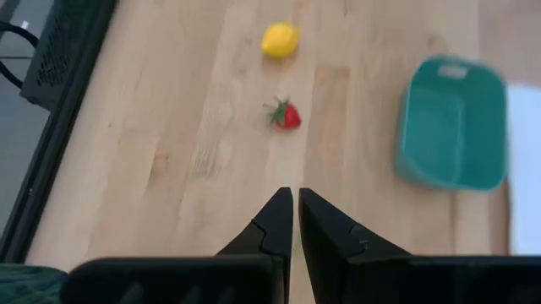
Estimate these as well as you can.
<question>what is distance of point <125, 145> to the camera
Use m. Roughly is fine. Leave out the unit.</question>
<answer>0.34</answer>
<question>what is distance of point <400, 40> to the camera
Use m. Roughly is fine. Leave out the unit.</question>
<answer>0.39</answer>
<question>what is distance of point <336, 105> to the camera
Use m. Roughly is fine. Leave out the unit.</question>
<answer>0.37</answer>
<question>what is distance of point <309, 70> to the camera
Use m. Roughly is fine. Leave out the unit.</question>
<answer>0.38</answer>
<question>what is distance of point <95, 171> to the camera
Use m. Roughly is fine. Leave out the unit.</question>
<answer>0.33</answer>
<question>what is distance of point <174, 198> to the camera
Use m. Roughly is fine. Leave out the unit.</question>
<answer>0.33</answer>
